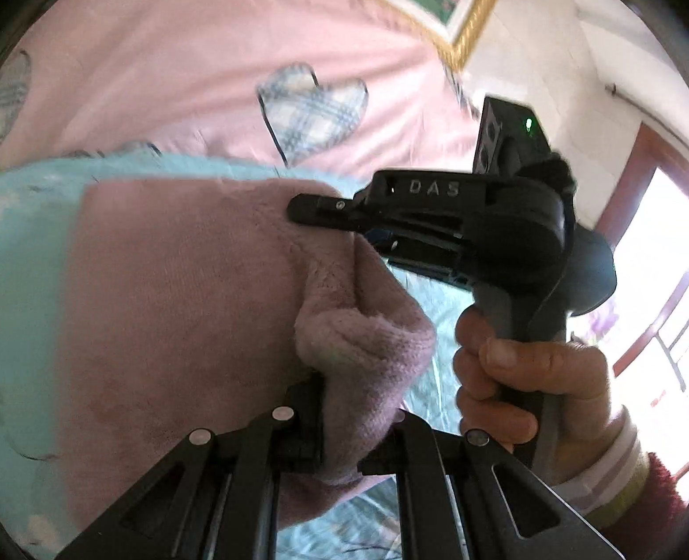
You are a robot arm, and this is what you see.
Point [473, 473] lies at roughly 2.0 in from the camera.
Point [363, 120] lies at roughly 17.8 in from the camera.
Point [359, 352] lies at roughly 3.0 in from the camera.
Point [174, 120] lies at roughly 11.1 in from the camera.
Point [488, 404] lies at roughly 4.0 in from the camera.
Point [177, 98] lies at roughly 10.3 in from the camera.
